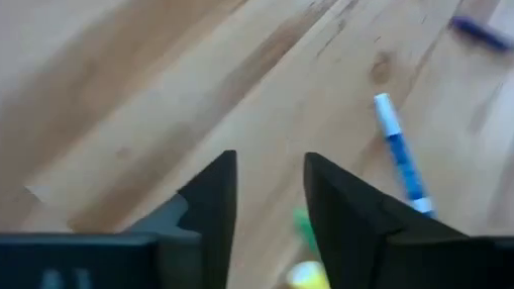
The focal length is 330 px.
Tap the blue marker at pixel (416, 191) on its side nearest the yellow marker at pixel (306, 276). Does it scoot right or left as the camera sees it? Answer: Right.
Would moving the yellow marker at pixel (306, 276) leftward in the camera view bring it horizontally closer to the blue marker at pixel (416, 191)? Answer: No.
